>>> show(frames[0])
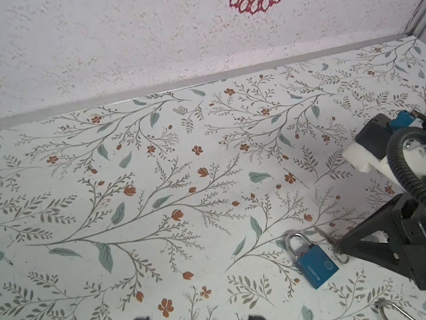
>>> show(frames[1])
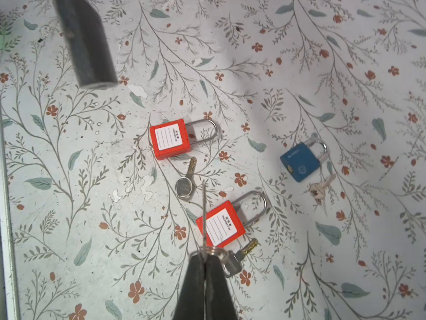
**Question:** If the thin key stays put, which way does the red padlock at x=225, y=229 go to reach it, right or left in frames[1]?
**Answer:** Right.

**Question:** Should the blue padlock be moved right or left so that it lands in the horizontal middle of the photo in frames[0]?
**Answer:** Left.

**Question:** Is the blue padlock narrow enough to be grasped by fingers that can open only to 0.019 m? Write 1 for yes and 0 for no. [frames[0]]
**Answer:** 0

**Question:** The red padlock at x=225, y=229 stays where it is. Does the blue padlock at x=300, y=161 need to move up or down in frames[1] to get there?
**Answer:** Down.

